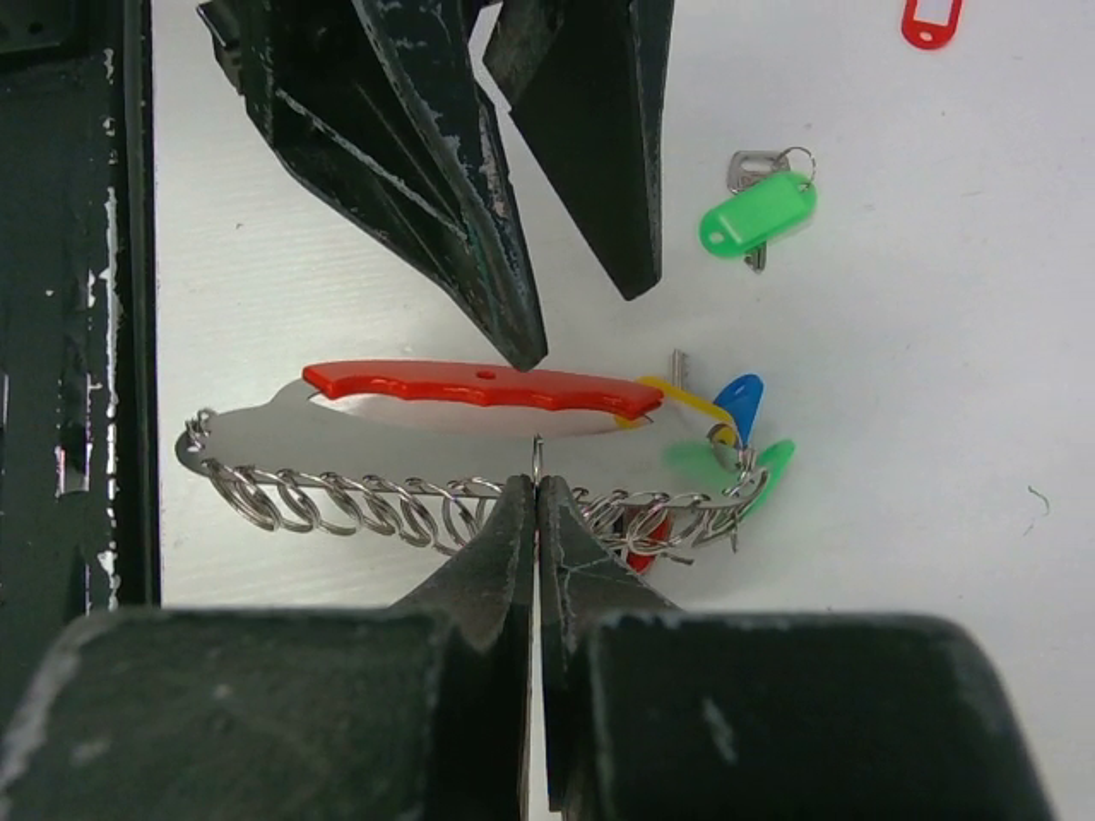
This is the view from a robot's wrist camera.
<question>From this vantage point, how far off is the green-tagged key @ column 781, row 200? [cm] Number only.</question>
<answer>25.5</answer>
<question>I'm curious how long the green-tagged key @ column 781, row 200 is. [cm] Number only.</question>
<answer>5.0</answer>
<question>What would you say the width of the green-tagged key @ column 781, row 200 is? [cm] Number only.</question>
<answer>2.2</answer>
